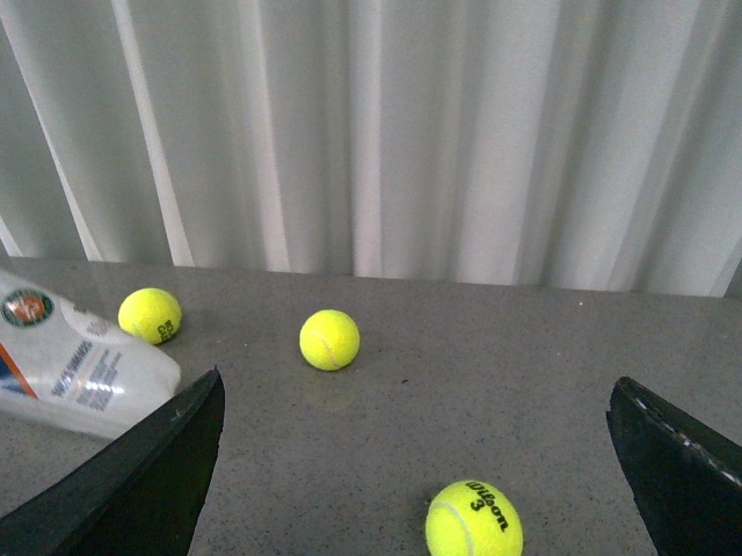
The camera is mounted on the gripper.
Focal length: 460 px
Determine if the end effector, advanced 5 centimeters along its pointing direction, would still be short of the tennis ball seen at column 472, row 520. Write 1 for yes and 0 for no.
1

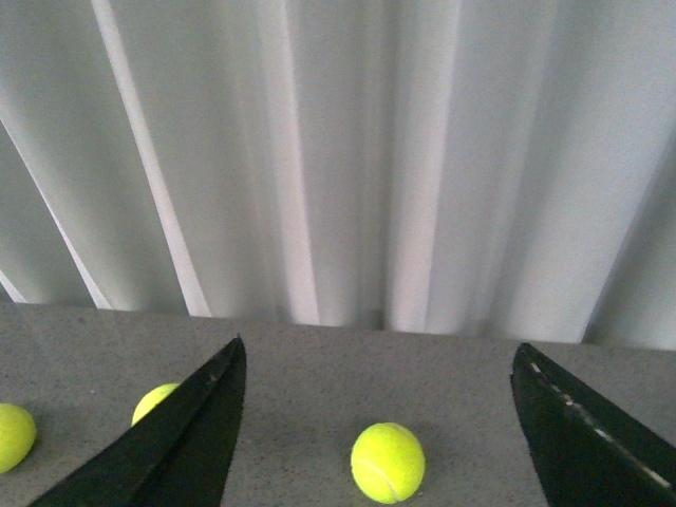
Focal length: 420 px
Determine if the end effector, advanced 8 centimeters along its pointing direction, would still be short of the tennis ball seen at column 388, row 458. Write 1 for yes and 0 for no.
1

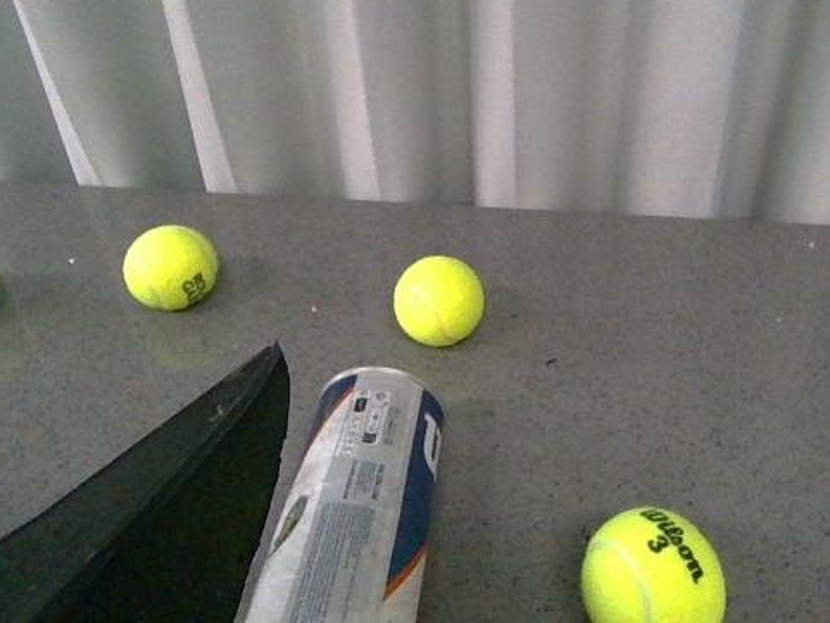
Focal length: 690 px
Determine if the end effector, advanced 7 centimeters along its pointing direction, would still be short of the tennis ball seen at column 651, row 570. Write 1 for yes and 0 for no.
1

